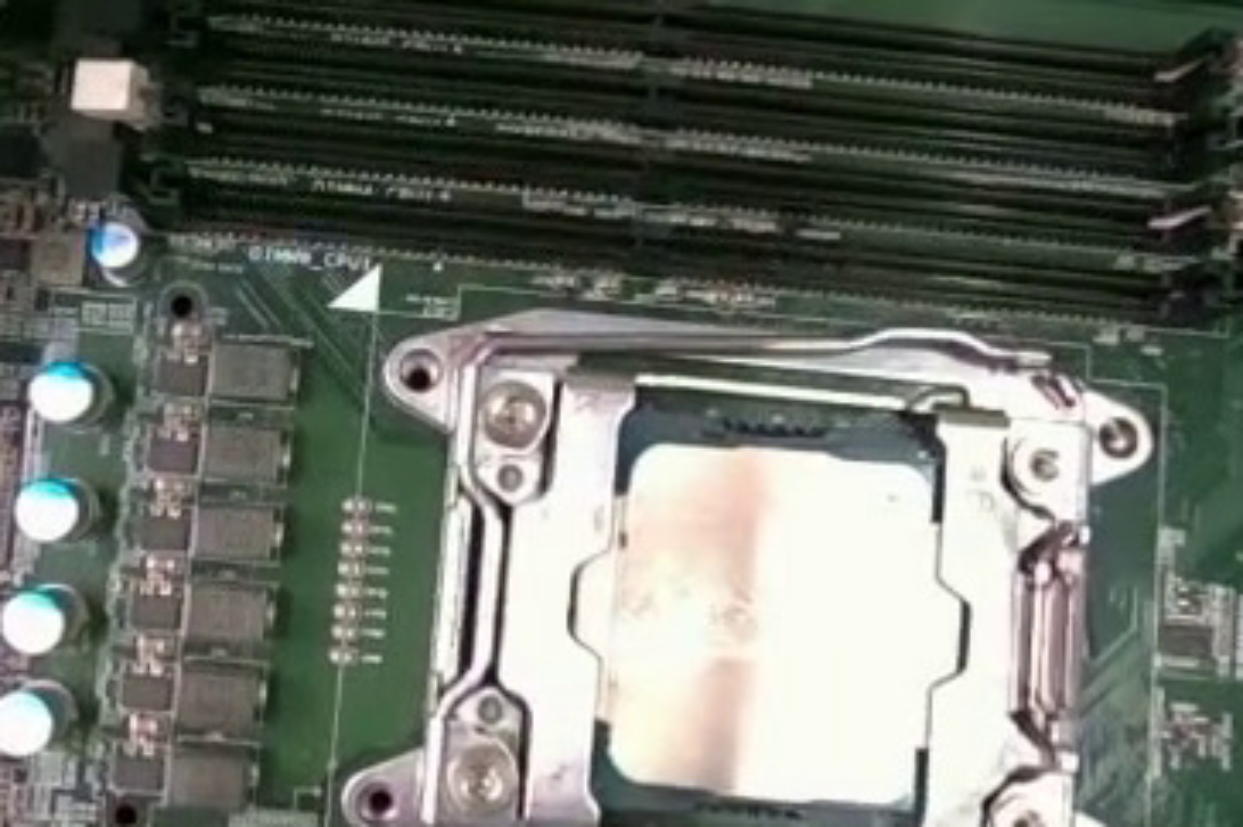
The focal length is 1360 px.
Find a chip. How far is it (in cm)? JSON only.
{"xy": [247, 367], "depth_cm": 17.3}
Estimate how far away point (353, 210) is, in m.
0.18
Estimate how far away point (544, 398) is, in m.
0.17
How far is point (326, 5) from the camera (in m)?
0.18
